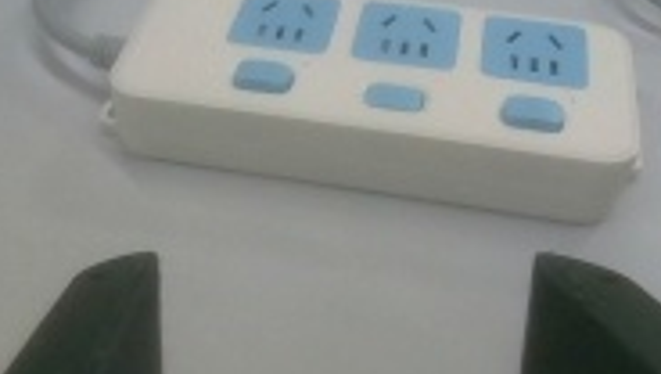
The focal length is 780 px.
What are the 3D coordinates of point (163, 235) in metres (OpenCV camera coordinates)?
(-0.053, 0.016, 0.246)

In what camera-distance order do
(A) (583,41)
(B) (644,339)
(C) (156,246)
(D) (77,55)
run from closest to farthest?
(B) (644,339), (C) (156,246), (A) (583,41), (D) (77,55)

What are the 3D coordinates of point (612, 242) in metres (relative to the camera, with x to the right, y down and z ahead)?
(0.088, 0.018, 0.253)

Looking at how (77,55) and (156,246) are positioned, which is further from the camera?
(77,55)

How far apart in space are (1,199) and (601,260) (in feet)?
0.636

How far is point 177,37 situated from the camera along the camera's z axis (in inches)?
10.55

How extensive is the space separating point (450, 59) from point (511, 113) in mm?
32

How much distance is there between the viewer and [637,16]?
0.340 meters

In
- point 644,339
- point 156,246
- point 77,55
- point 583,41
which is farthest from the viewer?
point 77,55

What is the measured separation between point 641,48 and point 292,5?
0.471 ft

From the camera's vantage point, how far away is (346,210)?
0.840ft

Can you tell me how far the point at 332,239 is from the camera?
0.811 feet

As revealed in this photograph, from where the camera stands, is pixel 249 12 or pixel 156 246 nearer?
pixel 156 246

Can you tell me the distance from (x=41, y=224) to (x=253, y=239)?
69 millimetres

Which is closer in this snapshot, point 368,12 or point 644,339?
point 644,339

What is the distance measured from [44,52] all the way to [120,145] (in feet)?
0.212

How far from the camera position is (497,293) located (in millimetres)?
236

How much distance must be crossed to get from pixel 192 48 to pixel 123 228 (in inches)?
2.55

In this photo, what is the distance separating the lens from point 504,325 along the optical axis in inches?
8.99

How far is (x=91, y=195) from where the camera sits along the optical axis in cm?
25.5

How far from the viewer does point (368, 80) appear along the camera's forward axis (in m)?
0.255

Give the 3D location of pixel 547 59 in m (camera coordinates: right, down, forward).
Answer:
(0.070, -0.041, 0.266)

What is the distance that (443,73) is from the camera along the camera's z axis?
259 mm
